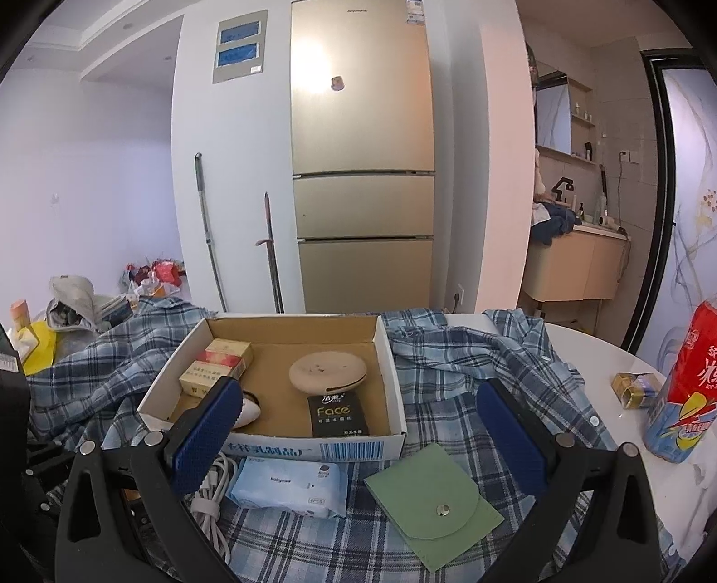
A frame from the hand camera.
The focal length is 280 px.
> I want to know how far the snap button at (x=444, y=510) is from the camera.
14.8 centimetres, roughly.
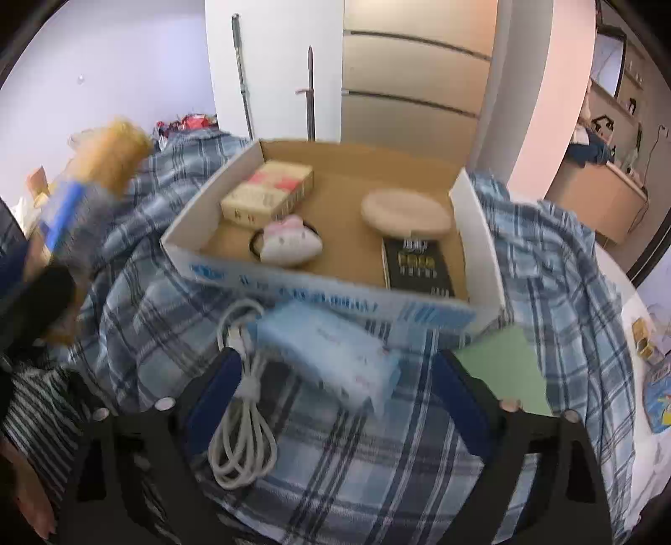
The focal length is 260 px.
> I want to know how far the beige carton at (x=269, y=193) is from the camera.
21.7 centimetres, roughly.
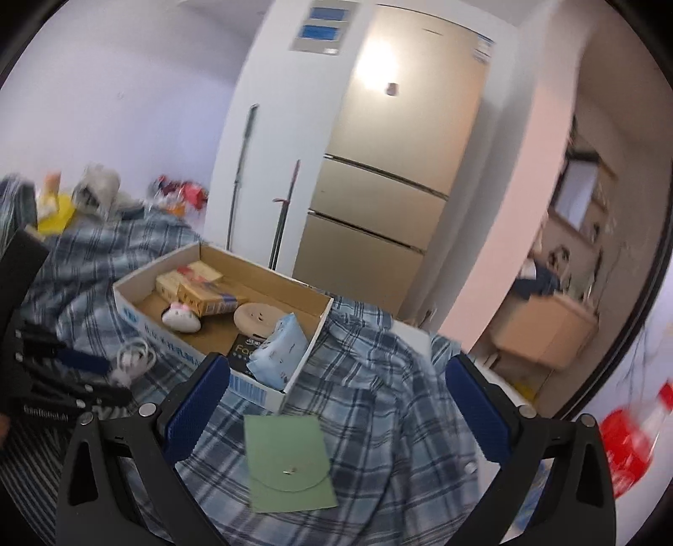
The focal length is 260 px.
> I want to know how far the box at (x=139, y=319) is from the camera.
22.1 centimetres, roughly.
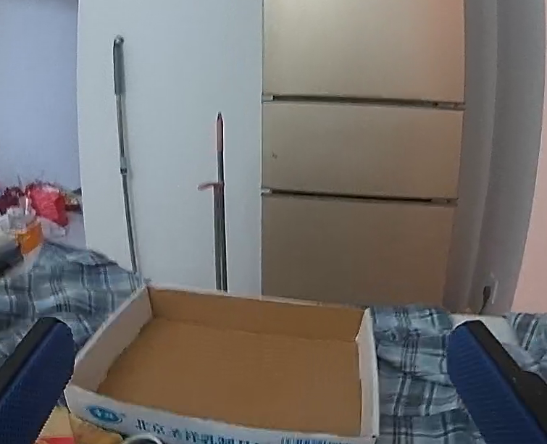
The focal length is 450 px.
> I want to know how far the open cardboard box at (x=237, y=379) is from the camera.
39.1 centimetres, roughly.
